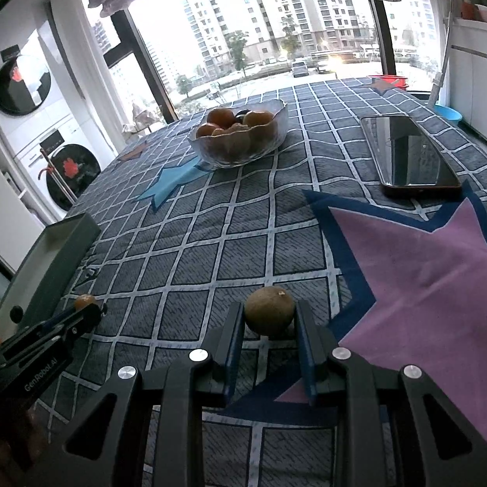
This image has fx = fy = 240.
Question: What's the round brown-green fruit near [270, 307]'s width?
A. 0.011 m
B. 0.023 m
C. 0.050 m
Answer: B. 0.023 m

